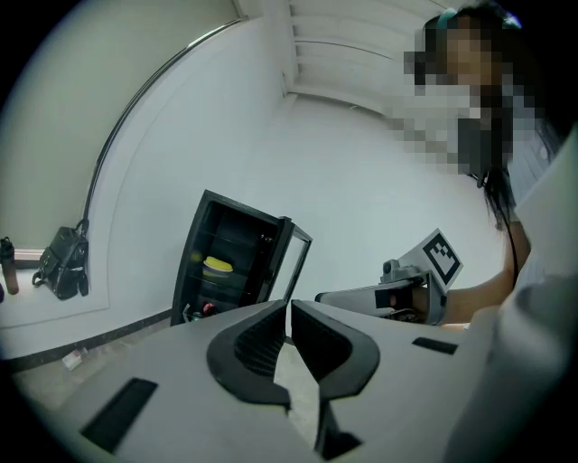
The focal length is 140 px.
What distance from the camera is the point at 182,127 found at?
52.1cm

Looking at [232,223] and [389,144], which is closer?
[232,223]

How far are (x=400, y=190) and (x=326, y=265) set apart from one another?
3.416ft

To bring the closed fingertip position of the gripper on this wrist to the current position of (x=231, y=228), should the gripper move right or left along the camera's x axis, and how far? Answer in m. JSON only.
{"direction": "left", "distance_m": 0.364}

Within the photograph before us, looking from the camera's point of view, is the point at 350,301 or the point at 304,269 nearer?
the point at 350,301

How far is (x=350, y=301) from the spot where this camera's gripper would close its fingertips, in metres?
0.054

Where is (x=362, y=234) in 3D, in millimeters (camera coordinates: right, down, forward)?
(637, 24, 1110)

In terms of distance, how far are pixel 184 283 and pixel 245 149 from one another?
3.784ft

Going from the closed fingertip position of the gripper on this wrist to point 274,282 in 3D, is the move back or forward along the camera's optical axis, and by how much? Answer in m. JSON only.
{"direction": "forward", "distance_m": 0.435}

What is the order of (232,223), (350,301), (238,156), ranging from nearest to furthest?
(350,301), (232,223), (238,156)

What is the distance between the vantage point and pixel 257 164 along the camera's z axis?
1.242 meters

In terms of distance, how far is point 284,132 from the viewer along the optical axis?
1259 mm

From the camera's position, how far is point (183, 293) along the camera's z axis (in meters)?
0.493

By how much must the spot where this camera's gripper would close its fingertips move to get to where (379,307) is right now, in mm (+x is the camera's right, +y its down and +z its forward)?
(84, 24, 5)

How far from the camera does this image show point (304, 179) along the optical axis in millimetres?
1187

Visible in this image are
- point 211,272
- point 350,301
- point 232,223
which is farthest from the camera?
point 232,223

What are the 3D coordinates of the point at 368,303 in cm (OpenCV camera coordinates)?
(7.6, 7.0, 11.4)

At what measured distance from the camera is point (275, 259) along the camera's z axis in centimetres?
54.8

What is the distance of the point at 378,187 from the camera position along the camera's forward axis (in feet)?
3.683

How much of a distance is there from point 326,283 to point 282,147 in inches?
53.11

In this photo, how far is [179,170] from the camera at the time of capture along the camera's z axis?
0.624 meters

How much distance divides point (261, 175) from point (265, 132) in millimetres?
542

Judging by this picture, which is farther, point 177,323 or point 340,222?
point 340,222

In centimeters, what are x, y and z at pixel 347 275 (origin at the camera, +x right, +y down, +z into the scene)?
(49.5, 37.4, 109.5)

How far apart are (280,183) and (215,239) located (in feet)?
2.476

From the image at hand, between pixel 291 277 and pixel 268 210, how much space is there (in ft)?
2.068

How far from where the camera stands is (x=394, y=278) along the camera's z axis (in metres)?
0.157
